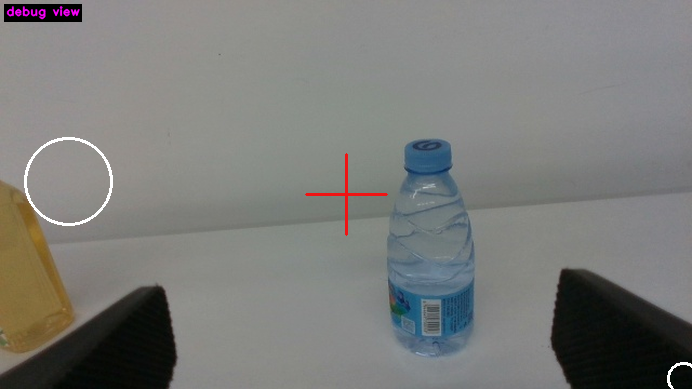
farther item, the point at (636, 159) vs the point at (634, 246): The point at (636, 159).
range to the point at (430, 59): 0.575 m.
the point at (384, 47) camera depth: 0.569 m.
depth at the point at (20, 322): 0.438 m.
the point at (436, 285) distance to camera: 0.335 m.
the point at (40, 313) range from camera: 0.446 m.
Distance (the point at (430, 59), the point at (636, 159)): 0.299 m.
